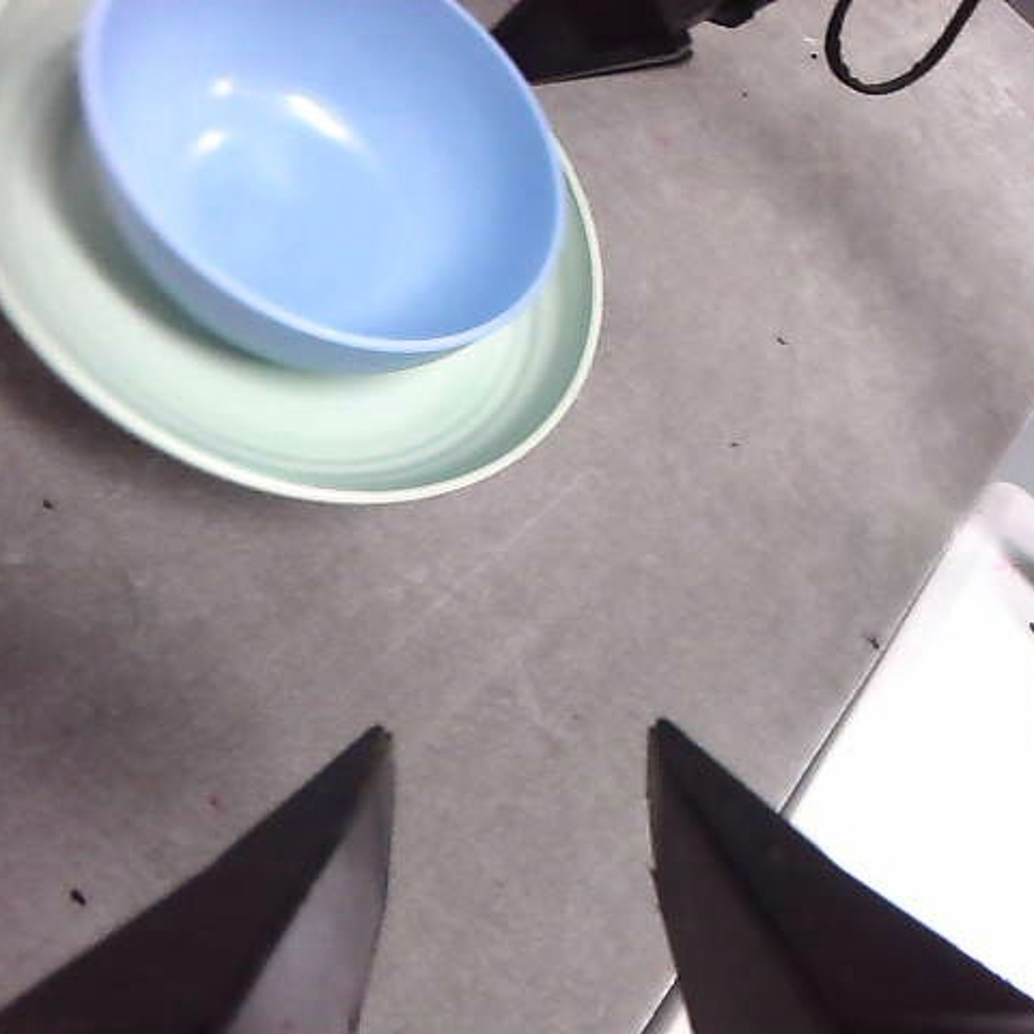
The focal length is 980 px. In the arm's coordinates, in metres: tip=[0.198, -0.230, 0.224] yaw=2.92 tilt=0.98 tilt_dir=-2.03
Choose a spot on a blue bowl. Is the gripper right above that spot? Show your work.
Blue bowl: at (332, 177)
Going straight down, the gripper lands at: (298, 987)
Offset right in the image ≈ -0.028 m, ignoring height (the point only appears right of the landing spot because of the viewpoint)
Offset up in the image ≈ 0.267 m
Image right, in the arm's axes = (cos(yaw), sin(yaw)) = (cos(2.92), sin(2.92)) = (-0.976, 0.220)
Image up, in the arm's axes = (-sin(yaw), cos(yaw)) = (-0.220, -0.976)
Move = offset right · image right + offset up · image up = -0.028 · (-0.976, 0.220) + 0.267 · (-0.220, -0.976) = (-0.031, -0.267) m
Target = tip + move = (0.198, -0.230) + (-0.031, -0.267) = (0.167, -0.497) m
Length of the move = √((-0.031)² + (-0.267)²) = 0.269 m
Lined up (within 0.02 m)? 0.269 ≥ 0.02, so no
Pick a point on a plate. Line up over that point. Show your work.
Plate: at (418, 431)
Going straight down, the gripper lands at: (298, 987)
Offset right in the image ≈ 0.019 m
Offset up in the image ≈ 0.189 m
Image right, in the arm's axes = (cos(yaw), sin(yaw)) = (cos(2.92), sin(2.92)) = (-0.976, 0.220)
Image up, in the arm's axes = (-sin(yaw), cos(yaw)) = (-0.220, -0.976)
Move = offset right · image right + offset up · image up = 0.019 · (-0.976, 0.220) + 0.189 · (-0.220, -0.976) = (-0.060, -0.180) m
Target = tip + move = (0.198, -0.230) + (-0.060, -0.180) = (0.138, -0.410) m
Length of the move = √((-0.060)² + (-0.180)²) = 0.190 m
Lined up already (within 0.02 m)? 0.190 ≥ 0.02, so no
